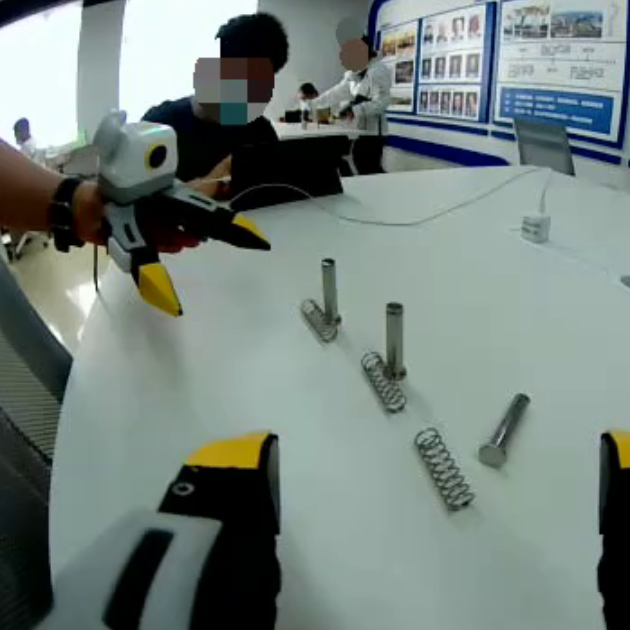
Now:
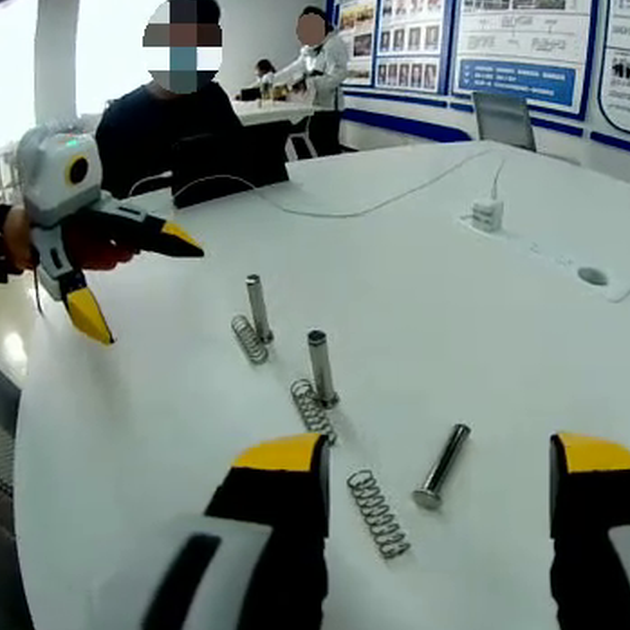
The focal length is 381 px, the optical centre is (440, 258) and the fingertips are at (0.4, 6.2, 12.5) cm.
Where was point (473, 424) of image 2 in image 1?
[530, 395]
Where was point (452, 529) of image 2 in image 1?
[514, 485]
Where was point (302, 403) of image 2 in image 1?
[371, 375]
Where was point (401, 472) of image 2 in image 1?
[465, 433]
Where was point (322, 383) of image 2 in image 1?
[393, 357]
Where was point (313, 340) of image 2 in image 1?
[391, 309]
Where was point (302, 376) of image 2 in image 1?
[372, 350]
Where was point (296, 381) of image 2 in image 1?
[367, 354]
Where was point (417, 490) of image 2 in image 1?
[487, 445]
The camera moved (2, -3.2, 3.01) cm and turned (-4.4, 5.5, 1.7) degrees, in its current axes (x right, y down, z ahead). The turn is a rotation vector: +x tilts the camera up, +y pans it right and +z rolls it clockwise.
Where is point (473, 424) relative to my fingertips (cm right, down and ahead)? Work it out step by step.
Same point in image 1: (530, 395)
Lens distortion: small
Without the rotation = (530, 395) rotated by (4.4, -5.5, -1.7) degrees = (494, 359)
Disparity in y = 359 - 424 = -65 px
Pixels from centre = 359 - 258 = 101 px
Depth = (focal length · move down - pixels from centre · move ahead) / disparity = (381 · (-3.2) - 101 · 3.01) / (-65) = (-1219.2 - 304.01) / (-65) = -1523.21 / (-65) = 23.4 cm
Right of the camera ≈ 2.1 cm
Down from the camera ≈ 10.9 cm
Offset = (right, down, depth) - fingertips = (2.1, 10.9, 23.4) - (0.4, 6.2, 12.5) = (1.7, 4.7, 10.9) cm
Is that point where the fingertips would close? no
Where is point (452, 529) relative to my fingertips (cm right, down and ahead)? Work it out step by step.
Same point in image 1: (514, 485)
Lens distortion: too large to triangulate
Depth ≈ 16.2 cm
Right of the camera ≈ 0.6 cm
Down from the camera ≈ 14.1 cm
Offset = (right, down, depth) - fingertips = (0.6, 14.1, 16.2) - (0.4, 6.2, 12.5) = (0.2, 7.9, 3.7) cm
Is that point where the fingertips would close? no
